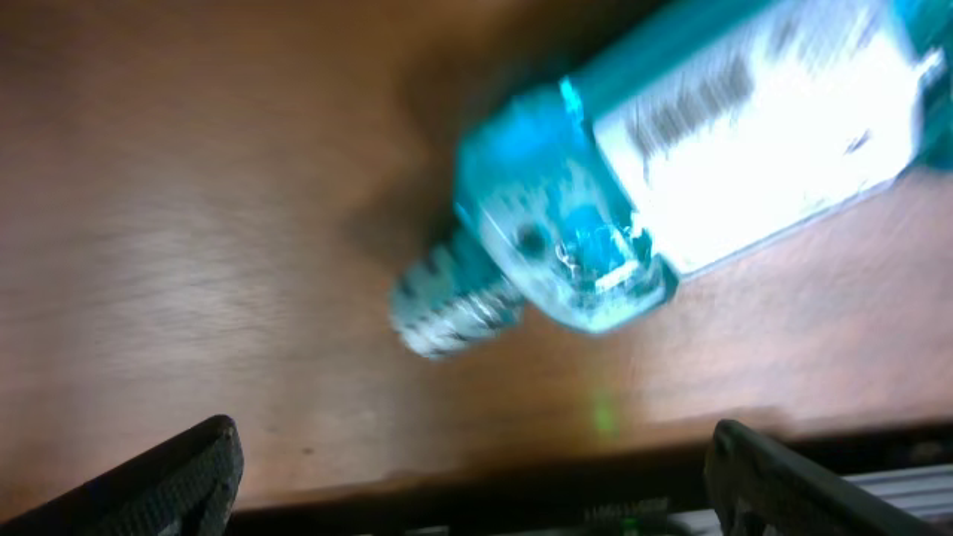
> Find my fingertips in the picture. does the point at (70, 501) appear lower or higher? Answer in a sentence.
In the picture, the point at (70, 501) appears lower than the fingertips.
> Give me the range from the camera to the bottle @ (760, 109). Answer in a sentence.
I'd say 101 millimeters.
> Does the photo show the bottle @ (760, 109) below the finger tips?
No.
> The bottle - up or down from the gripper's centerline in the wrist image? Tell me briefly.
Up, as the camera sees it.
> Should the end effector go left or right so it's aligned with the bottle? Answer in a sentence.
I'd say right.
